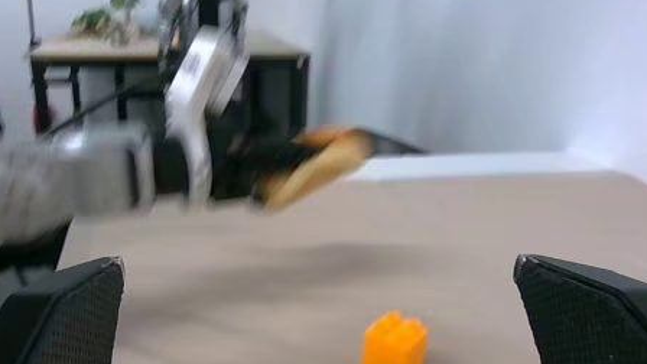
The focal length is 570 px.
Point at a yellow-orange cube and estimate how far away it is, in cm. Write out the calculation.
Pixel: (396, 340)
Edge pixels: (364, 344), (423, 359)
Span in the image = √((423 − 364)² + (359 − 344)²) = 61 px
Actual span ≈ 4.0 cm
Depth = focal length × actual span ÷ span in the image = 570 × 4.0 ÷ 61 = 37.4 cm
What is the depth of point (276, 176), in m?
0.437
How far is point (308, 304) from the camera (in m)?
0.446
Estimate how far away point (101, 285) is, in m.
0.089
